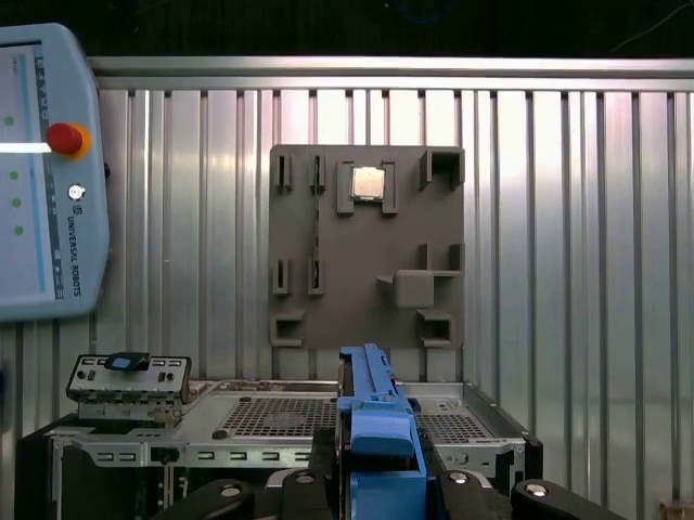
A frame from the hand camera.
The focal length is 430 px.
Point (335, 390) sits 42.2 cm from the camera.
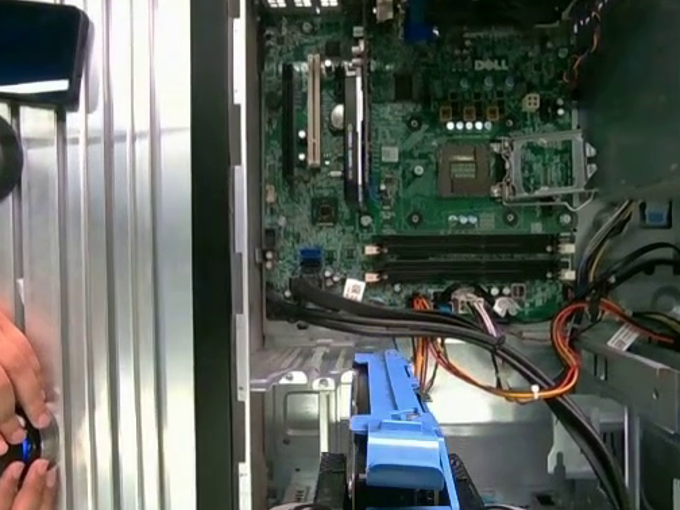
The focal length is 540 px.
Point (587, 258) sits 40.2 cm from the camera.
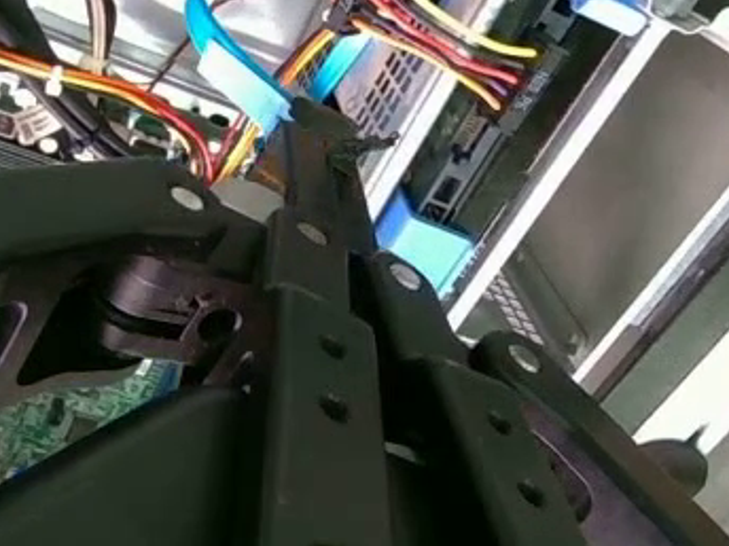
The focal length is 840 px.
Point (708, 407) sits 55.1 cm from the camera.
